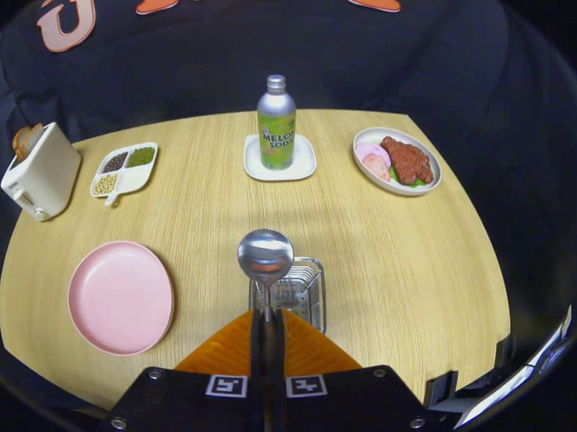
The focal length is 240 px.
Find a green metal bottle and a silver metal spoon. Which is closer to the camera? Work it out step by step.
Green metal bottle: at (276, 131), depth ≈ 34.7 cm
Silver metal spoon: at (265, 255), depth ≈ 15.6 cm
Compare the depths: 15.6 < 34.7
Answer: silver metal spoon
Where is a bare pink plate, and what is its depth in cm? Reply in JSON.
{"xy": [120, 298], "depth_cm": 29.9}
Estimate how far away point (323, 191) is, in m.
0.408
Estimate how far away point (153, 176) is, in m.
0.452
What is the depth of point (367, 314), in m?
0.280
